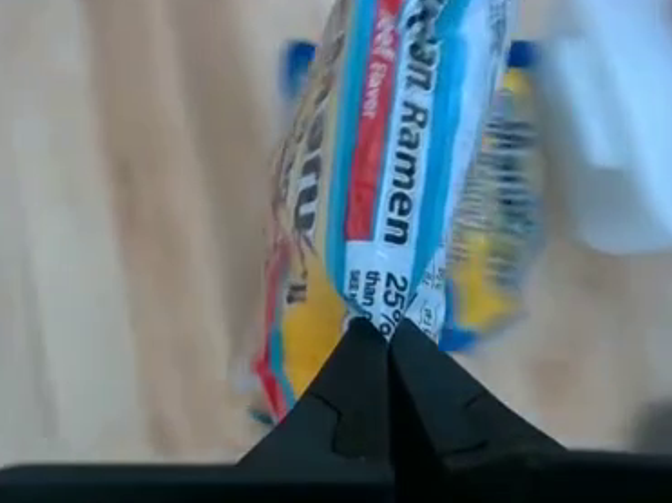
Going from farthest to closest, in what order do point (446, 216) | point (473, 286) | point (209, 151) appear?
point (209, 151) → point (473, 286) → point (446, 216)

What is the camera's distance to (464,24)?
0.12 meters

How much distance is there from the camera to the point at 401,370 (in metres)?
0.08

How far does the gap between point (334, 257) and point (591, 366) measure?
0.720 feet

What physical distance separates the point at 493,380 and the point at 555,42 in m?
0.16

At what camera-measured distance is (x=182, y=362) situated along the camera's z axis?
27.6 centimetres

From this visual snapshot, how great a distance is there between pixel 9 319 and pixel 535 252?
0.26m

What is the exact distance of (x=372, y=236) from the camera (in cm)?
10.9

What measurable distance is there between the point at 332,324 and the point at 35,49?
0.27 m

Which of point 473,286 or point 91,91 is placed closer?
point 473,286

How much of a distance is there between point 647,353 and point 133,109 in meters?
0.28

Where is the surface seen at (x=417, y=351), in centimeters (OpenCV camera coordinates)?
(1.2, 1.5, 8.9)

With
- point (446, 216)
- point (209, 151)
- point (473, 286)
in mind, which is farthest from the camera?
point (209, 151)

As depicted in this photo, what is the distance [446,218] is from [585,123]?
172 mm

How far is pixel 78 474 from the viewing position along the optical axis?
0.111 feet

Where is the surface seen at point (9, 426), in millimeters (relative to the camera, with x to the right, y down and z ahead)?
(-153, 82, 267)

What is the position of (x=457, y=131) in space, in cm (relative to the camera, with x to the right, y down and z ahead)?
(2.3, -2.3, 11.4)

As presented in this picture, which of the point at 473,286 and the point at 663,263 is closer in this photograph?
the point at 473,286

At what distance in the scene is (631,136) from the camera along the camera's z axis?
223 millimetres

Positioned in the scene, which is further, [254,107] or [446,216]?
[254,107]

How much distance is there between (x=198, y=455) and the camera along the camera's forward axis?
0.882ft

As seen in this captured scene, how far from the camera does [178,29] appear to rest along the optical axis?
30.7 cm

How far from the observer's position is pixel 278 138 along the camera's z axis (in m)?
0.30
